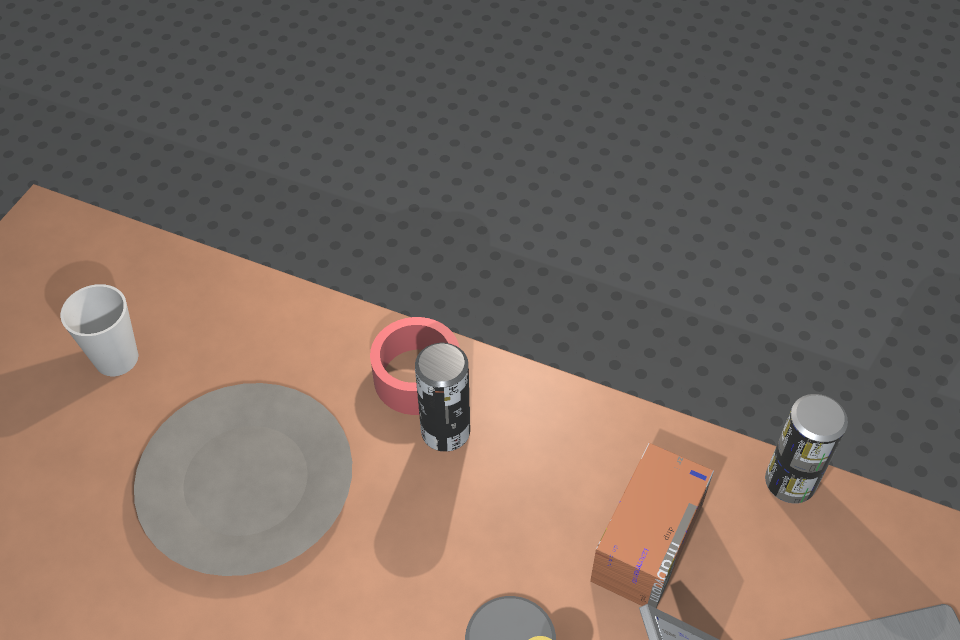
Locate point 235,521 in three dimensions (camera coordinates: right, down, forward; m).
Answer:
(-0.249, 0.206, 1.153)

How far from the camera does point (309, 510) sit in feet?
3.782

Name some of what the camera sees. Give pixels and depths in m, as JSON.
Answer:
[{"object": "box", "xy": [650, 526], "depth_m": 1.067}]

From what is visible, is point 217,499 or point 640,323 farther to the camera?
point 640,323

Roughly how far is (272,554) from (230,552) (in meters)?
0.043

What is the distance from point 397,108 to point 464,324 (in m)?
0.685

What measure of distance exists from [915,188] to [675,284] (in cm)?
65.2

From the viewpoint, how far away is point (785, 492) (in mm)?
1148

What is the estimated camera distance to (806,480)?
1120 mm

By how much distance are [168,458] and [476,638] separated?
384 millimetres

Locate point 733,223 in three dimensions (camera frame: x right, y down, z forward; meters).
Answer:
(0.578, -0.220, 2.576)

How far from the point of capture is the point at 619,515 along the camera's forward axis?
1074 millimetres

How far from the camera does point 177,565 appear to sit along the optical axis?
1.129 m

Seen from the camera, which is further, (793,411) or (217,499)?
(217,499)

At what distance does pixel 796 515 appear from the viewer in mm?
1157

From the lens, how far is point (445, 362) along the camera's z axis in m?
1.110

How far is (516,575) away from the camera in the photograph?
112.0 centimetres

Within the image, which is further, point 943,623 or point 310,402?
point 310,402
